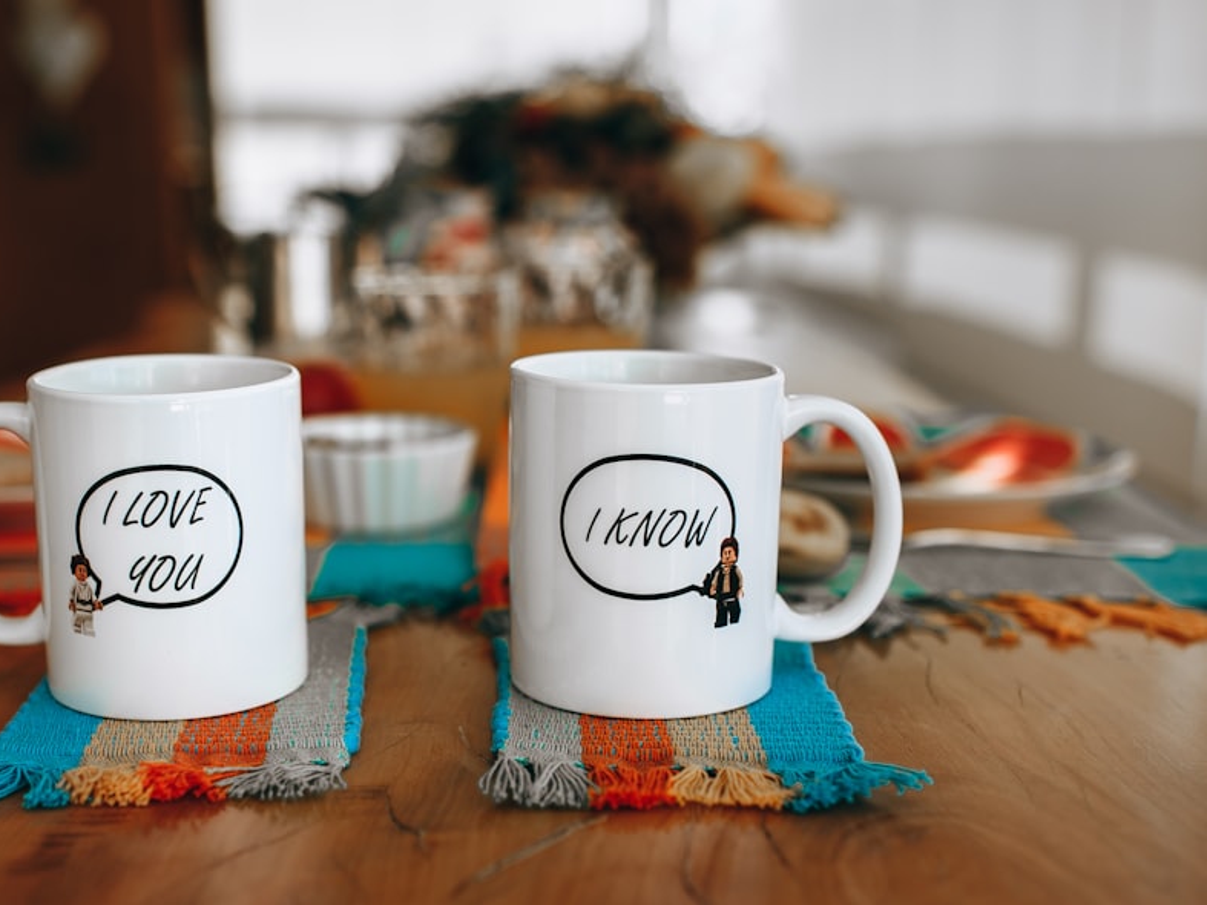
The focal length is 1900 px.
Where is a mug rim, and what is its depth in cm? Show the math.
Pixel: (166, 358)
Endpoints: (25, 382), (298, 373)
Size in pixels = sqrt((298 - 25)^2 + (382 - 373)^2) = 273 px
Physical size: about 8.5 cm
Depth = focal length * physical size / size in pixels = 1900 * 8.5 / 273 = 59.2 cm
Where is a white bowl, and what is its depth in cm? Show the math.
Pixel: (385, 471)
Endpoints: (305, 474), (471, 467)
Size in pixels = sqrt((471 - 305)^2 + (474 - 467)^2) = 166 px
Physical size: about 7.0 cm
Depth = focal length * physical size / size in pixels = 1900 * 7.0 / 166 = 80.1 cm
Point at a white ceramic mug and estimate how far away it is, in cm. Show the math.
Pixel: (663, 529)
Endpoints: (626, 717), (697, 355)
Size in pixels = sqrt((697 - 626)^2 + (717 - 355)^2) = 369 px
Physical size: about 10.9 cm
Depth = focal length * physical size / size in pixels = 1900 * 10.9 / 369 = 56.1 cm
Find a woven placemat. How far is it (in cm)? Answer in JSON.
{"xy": [181, 747], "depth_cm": 55.3}
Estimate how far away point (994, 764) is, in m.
0.54
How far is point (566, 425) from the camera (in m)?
0.56
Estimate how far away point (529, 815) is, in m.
0.52
